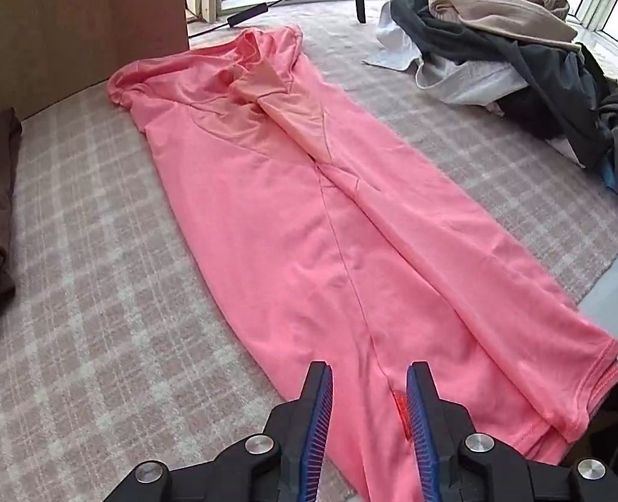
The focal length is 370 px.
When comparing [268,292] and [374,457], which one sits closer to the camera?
[374,457]

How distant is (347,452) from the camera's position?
179mm

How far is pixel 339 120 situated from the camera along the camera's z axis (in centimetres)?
34.6

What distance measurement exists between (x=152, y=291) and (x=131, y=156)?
155mm

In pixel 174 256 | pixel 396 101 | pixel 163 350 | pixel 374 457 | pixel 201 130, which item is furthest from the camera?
pixel 396 101

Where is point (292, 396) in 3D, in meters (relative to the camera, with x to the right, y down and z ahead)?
(-0.011, 0.082, 0.198)

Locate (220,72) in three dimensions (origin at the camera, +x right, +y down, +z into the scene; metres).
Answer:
(-0.108, -0.204, 0.383)

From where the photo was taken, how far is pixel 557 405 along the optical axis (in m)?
0.192

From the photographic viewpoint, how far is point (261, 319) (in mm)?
221

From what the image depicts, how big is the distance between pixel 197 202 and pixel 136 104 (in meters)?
0.180

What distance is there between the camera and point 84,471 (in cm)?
16.4

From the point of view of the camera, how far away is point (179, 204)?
0.275 m

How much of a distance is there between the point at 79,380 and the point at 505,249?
12.98 inches

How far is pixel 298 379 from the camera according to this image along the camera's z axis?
201mm

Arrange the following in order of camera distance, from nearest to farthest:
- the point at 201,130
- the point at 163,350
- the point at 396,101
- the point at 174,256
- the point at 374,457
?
the point at 374,457, the point at 163,350, the point at 174,256, the point at 201,130, the point at 396,101

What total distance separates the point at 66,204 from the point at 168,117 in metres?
0.129

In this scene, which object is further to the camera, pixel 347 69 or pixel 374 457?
pixel 347 69

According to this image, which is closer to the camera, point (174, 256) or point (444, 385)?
point (444, 385)

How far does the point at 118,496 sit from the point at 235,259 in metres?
0.193

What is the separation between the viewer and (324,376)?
108 millimetres

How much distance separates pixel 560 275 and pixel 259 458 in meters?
0.300

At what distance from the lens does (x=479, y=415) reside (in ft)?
0.630

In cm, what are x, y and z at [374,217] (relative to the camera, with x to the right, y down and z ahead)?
(4.8, -2.5, 26.9)
